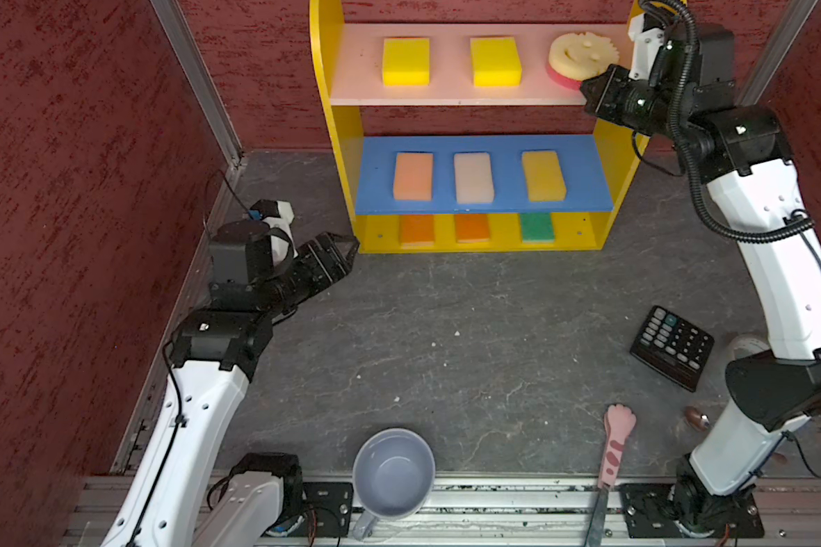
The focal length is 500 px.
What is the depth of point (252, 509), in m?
0.579
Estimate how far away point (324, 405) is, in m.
0.858
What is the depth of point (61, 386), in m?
0.722
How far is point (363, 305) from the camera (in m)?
0.979
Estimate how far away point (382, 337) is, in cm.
94.0
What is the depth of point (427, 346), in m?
0.926
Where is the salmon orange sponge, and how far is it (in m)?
(414, 172), 0.972 m
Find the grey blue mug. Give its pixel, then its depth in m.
(395, 468), 0.787 m
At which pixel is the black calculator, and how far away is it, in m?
(675, 348), 0.898 m
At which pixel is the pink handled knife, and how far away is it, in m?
(620, 422), 0.815 m
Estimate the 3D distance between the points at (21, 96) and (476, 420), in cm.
80.4
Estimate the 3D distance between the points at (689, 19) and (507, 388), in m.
0.653
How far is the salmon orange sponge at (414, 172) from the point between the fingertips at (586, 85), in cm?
38.0
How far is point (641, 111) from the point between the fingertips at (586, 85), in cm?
14.7
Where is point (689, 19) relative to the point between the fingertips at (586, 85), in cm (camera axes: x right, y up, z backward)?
3.5, 0.8, 24.0
